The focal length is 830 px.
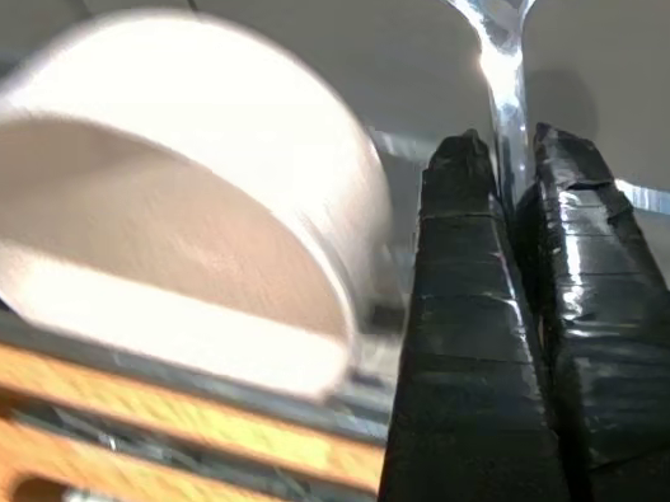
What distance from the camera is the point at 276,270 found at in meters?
0.27

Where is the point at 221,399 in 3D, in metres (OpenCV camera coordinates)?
(-0.027, 0.036, 0.212)

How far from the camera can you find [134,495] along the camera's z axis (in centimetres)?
20.7

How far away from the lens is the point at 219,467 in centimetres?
21.1

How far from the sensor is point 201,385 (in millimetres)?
214

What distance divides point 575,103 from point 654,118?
36mm

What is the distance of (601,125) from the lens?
1.215 feet

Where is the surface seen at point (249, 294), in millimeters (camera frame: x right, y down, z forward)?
(-26, 13, 275)

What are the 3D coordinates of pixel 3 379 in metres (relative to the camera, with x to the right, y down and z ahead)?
(-0.082, 0.032, 0.225)

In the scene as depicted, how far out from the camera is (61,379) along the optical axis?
0.22 meters

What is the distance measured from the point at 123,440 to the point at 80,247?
69 millimetres

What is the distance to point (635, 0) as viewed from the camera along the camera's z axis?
0.969ft

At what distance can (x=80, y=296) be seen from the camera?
263 mm

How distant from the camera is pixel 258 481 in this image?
20.8 cm
